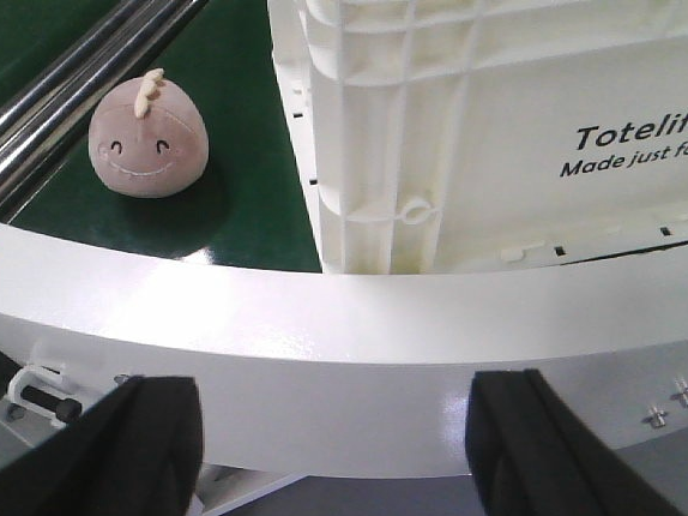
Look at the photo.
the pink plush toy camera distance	40.2 centimeters.
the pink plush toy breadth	8.1 centimeters.
